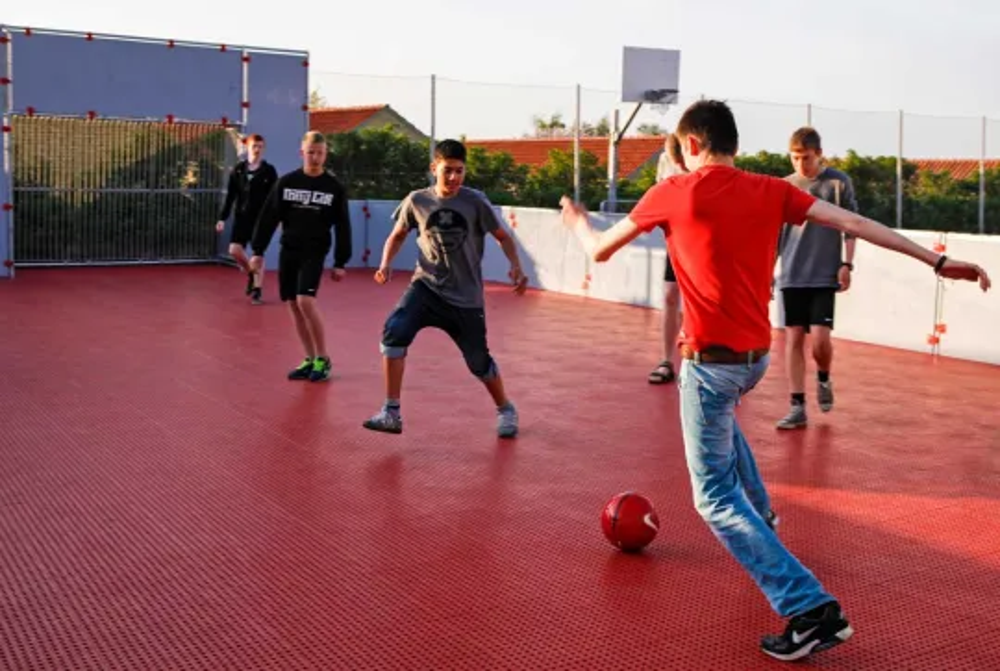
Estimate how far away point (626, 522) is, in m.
5.43
